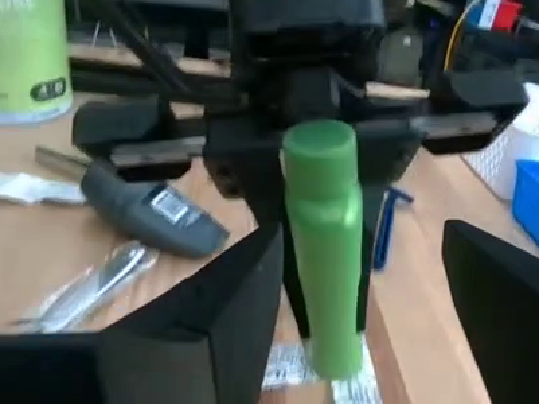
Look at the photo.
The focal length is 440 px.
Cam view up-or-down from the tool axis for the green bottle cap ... Up.
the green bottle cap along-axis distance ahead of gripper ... 2.1 cm.
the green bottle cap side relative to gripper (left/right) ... Left.
